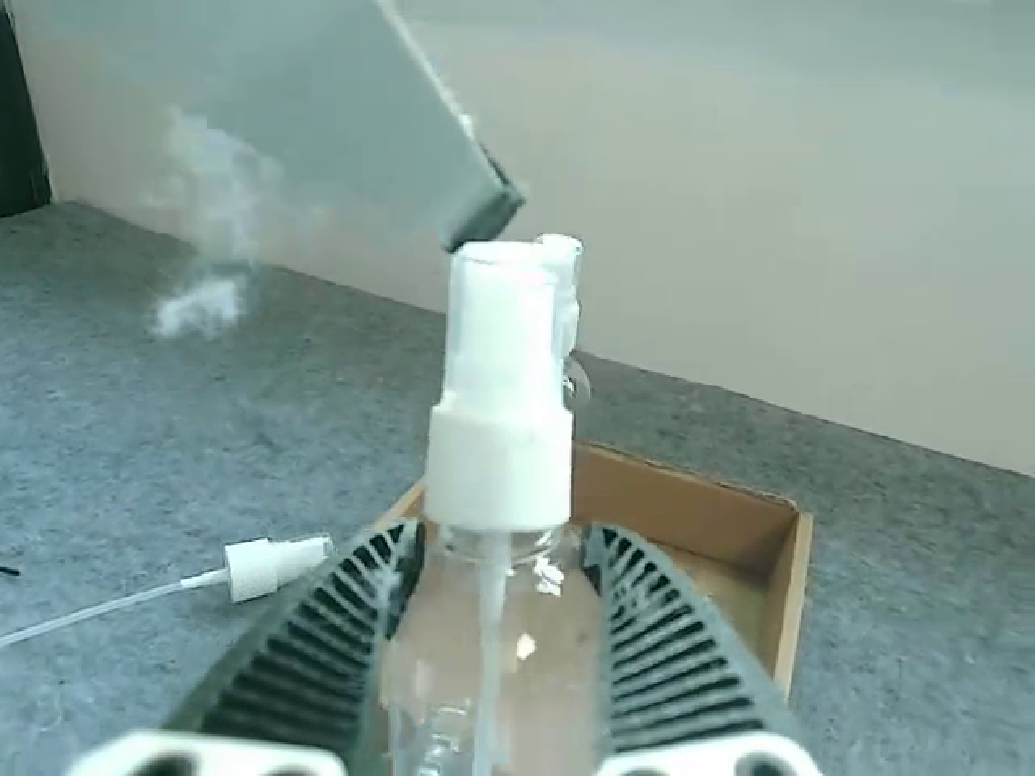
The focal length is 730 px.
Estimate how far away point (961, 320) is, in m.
0.396
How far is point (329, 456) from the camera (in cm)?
37.7
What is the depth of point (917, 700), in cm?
27.6
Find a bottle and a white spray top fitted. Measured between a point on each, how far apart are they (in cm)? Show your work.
Bottle: at (490, 655), depth ≈ 11.3 cm
White spray top fitted: at (502, 421), depth ≈ 10.4 cm
Difference in the image plane ≈ 3.7 cm
Depth difference = 11.3 - 10.4 = 0.9 cm
Straight-line distance = √(difference in the image plane² + depth difference²) = √(3.7² + 0.9²) = 3.8 cm
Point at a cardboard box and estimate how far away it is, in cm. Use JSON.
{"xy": [738, 540], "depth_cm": 31.9}
